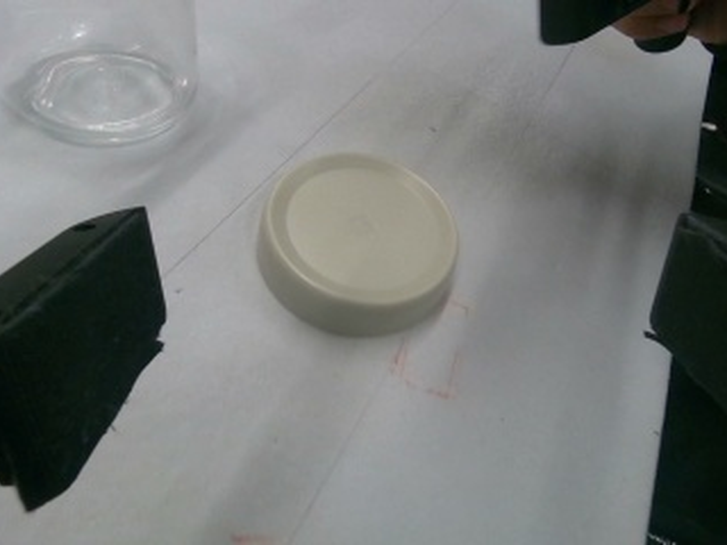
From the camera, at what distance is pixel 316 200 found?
20.8 cm

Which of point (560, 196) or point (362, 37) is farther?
point (362, 37)

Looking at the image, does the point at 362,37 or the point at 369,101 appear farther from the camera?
the point at 362,37

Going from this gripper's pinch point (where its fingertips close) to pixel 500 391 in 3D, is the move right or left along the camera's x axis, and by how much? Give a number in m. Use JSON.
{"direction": "right", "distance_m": 0.047}

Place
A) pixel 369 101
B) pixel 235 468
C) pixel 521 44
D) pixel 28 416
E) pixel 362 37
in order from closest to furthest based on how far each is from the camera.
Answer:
pixel 28 416, pixel 235 468, pixel 369 101, pixel 362 37, pixel 521 44

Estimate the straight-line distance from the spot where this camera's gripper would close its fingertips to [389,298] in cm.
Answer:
8.1

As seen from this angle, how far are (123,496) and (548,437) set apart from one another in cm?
14.9

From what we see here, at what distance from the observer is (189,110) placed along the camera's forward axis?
24.8 cm

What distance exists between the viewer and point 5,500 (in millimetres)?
142

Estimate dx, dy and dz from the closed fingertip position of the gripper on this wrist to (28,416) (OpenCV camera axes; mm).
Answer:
(-49, 22, -47)

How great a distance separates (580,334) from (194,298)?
166 mm

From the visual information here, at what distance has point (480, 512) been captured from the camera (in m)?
0.167

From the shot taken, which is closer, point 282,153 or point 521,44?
point 282,153

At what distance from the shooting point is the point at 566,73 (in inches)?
13.74

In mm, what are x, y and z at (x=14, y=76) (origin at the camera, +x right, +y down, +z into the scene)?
(-164, -92, 235)

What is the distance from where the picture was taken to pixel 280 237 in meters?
0.192

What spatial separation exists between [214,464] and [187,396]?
2.5 centimetres

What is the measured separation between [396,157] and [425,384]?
0.125 metres

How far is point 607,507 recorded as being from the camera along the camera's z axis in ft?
0.579

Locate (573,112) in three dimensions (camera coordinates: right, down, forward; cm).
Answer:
(14.0, -10.6, 32.2)

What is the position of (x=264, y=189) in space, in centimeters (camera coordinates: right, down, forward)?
(-4.5, -3.8, 22.9)

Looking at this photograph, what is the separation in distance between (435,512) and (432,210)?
0.122m

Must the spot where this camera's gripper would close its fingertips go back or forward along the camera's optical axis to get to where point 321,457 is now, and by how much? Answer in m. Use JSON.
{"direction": "forward", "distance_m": 0.060}

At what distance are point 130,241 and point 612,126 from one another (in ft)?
1.093

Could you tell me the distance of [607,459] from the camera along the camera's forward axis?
0.187 meters

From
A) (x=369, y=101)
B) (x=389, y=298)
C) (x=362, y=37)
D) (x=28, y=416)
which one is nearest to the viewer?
(x=28, y=416)

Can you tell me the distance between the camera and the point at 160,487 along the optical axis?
0.153 metres
